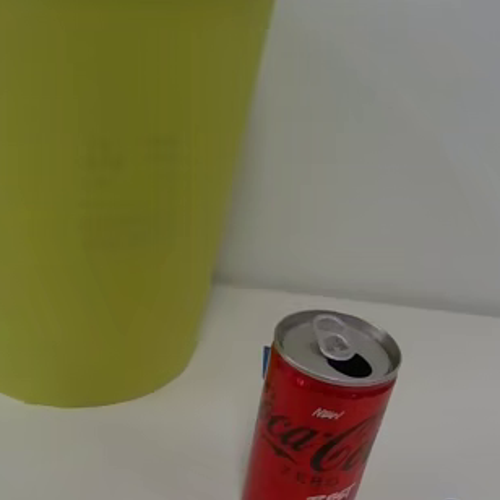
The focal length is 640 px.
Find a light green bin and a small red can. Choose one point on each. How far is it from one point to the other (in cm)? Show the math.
Light green bin: pixel (78, 146), depth: about 27.3 cm
Small red can: pixel (317, 435), depth: about 25.5 cm
Offset in the image plane: about 15.7 cm
Depth offset = 27.3 - 25.5 = 1.8 cm
Distance = sqrt(offset in the image plane^2 + depth offset^2) = sqrt(15.7^2 + 1.8^2) = 15.8 cm
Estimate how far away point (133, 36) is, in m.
0.25
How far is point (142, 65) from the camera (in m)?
0.26
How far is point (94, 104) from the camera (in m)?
0.26
